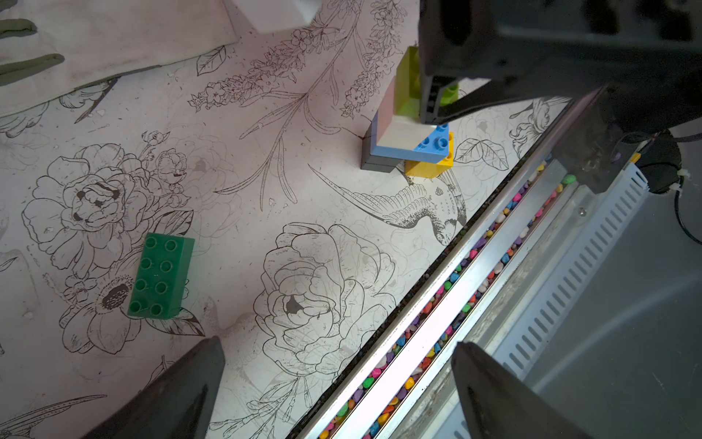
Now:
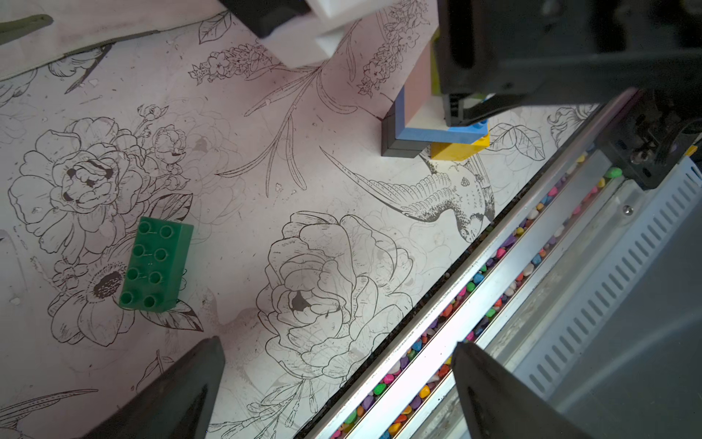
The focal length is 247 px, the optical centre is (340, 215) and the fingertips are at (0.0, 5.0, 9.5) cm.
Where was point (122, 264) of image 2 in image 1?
[129, 277]
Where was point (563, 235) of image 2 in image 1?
[527, 235]
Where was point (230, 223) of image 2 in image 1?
[228, 235]
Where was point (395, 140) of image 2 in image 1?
[370, 155]
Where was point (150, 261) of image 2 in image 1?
[156, 273]
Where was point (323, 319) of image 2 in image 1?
[314, 320]
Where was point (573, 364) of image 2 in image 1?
[542, 351]
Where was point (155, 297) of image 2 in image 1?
[162, 305]
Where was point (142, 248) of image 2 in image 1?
[148, 261]
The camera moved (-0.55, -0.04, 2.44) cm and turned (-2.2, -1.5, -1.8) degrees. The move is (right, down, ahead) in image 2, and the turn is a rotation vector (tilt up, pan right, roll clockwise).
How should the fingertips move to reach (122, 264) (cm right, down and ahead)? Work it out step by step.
Match in image 1: (129, 277)
Lens distortion: small
Without the rotation = (129, 277) rotated by (2.2, 1.5, 1.8) degrees = (140, 259)
Disparity in x = 140 - 122 = 18 px
Pixels from centre = 140 - 340 = -200 px
Depth = (focal length × move right - pixels from centre × move ahead) / disparity = (247 × (-0.55) - (-200) × 2.44) / 18 = (-135.85 - (-488)) / 18 = 352.15 / 18 = 19.6 cm
Right of the camera ≈ -17.3 cm
Down from the camera ≈ 3.6 cm
Offset = (right, down, depth) - fingertips = (-17.3, 3.6, 19.6) - (0.0, 5.0, 9.5) = (-17.3, -1.4, 10.1) cm
Between the fingers? no
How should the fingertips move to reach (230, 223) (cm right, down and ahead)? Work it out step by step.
Match in image 1: (228, 235)
Lens distortion: small
Without the rotation = (228, 235) rotated by (2.2, 1.5, 1.8) degrees = (236, 222)
Disparity in x = 236 - 230 = 6 px, too small to triangulate
Estimated depth ≈ 20.9 cm
Right of the camera = (x - centre x) × depth / focal length = (230 - 340) × 20.9 / 247 = -9.3 cm
Down from the camera = (y - centre y) × depth / focal length = (223 - 215) × 20.9 / 247 = 0.7 cm
Offset = (right, down, depth) - fingertips = (-9.3, 0.7, 20.9) - (0.0, 5.0, 9.5) = (-9.3, -4.3, 11.4) cm
Between the fingers? no
